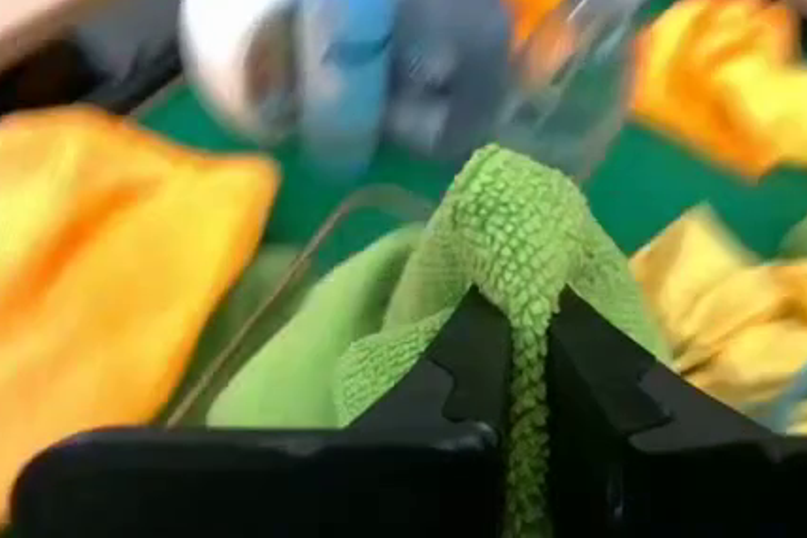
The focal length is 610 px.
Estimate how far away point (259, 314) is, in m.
0.340
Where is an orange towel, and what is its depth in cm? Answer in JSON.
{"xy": [17, 348], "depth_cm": 24.1}
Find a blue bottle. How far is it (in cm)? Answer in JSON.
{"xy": [345, 19], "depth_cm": 35.2}
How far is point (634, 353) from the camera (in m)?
0.075
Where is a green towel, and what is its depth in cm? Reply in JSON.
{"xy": [511, 238], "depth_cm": 9.4}
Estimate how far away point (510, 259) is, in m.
0.092
